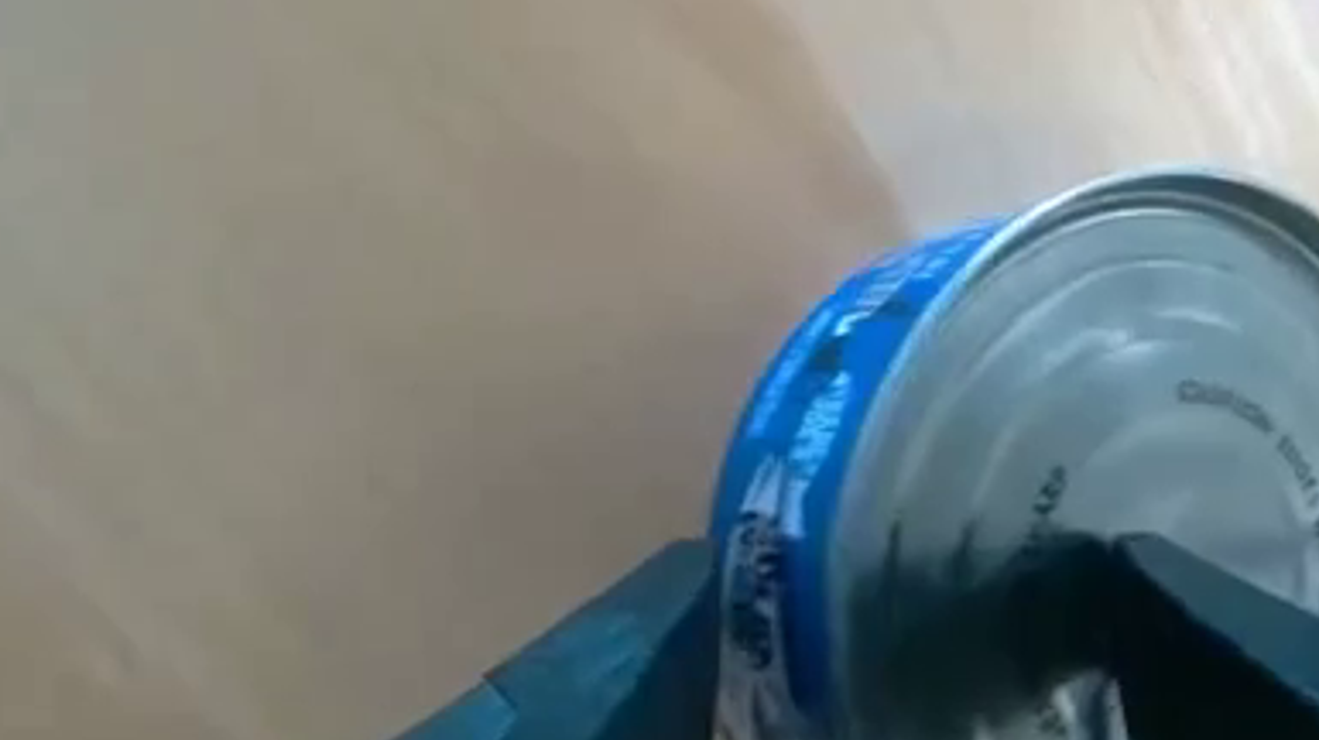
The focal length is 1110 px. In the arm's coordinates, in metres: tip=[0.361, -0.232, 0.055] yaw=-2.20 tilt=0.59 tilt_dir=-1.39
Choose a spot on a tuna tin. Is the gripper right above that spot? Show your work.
Tuna tin: pixel (1132, 361)
Going straight down, the gripper lands at: (930, 581)
Gap right in the picture ≈ 0.015 m
Gap up in the picture ≈ 0.021 m
Picture right, in the arm's axes = (cos(yaw), sin(yaw)) = (cos(-2.20), sin(-2.20)) = (-0.589, -0.808)
Picture up, in the arm's axes = (-sin(yaw), cos(yaw)) = (0.808, -0.589)
Move = gap right × picture right + gap up × picture up = 0.015 × (-0.589, -0.808) + 0.021 × (0.808, -0.589) = (0.008, -0.024) m
New position = tip + move = (0.361, -0.232) + (0.008, -0.024) = (0.369, -0.256) m
Length of the move = √(0.008² + (-0.024)²) = 0.025 m
Lined up (within 0.02 m)? 0.025 ≥ 0.02, so no
